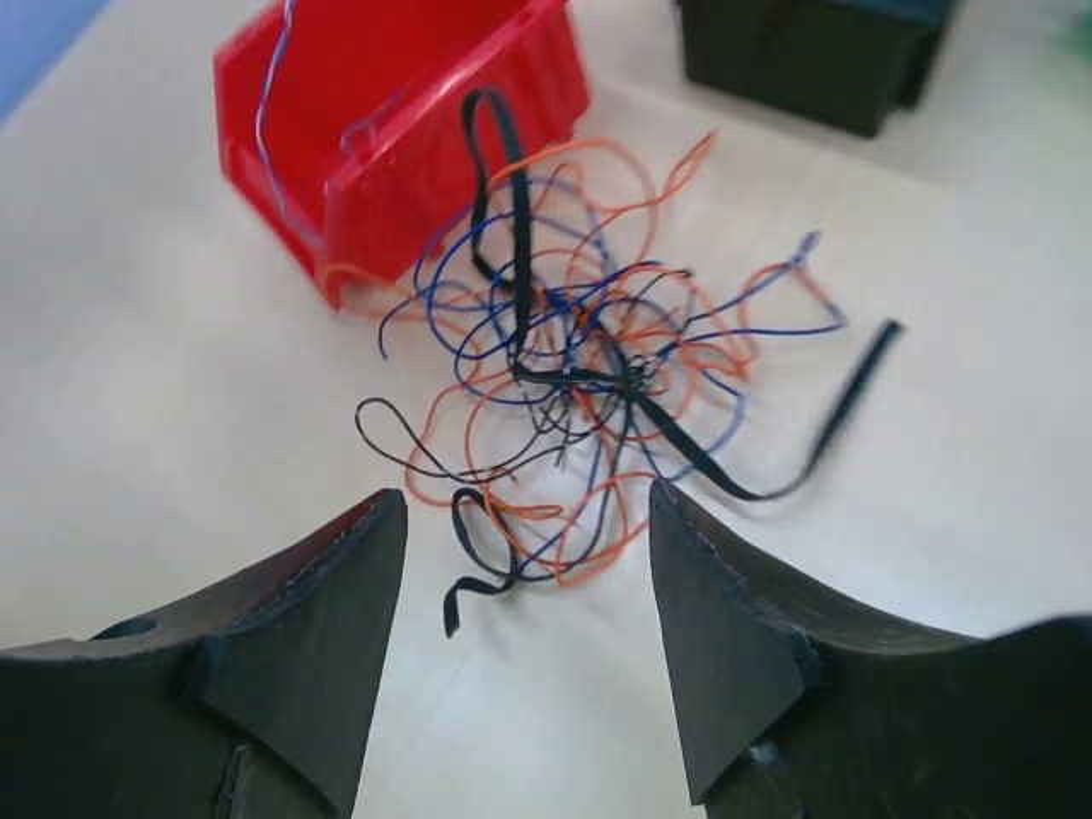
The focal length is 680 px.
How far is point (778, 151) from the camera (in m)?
0.32
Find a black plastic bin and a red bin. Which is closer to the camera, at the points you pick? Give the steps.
Black plastic bin: at (840, 63), depth ≈ 28.0 cm
Red bin: at (359, 123), depth ≈ 37.9 cm
Compare the depths: 28.0 < 37.9
Closer to the camera: black plastic bin
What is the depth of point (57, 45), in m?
0.51
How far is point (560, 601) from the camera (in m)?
0.28
